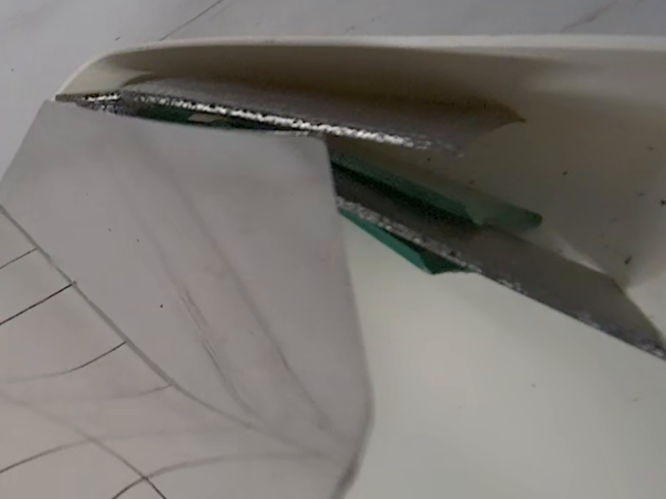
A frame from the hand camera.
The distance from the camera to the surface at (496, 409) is ten inches.
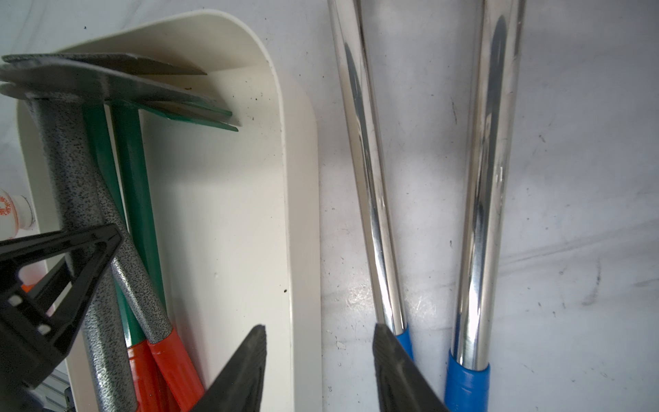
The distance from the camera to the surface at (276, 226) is eight inches.
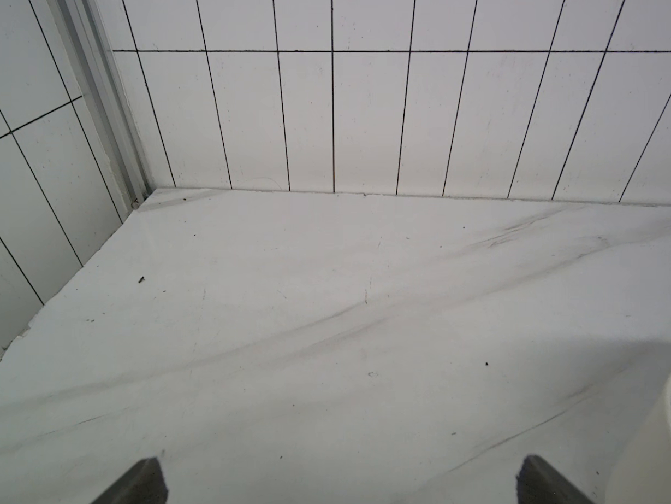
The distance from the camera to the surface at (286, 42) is fifteen inches.
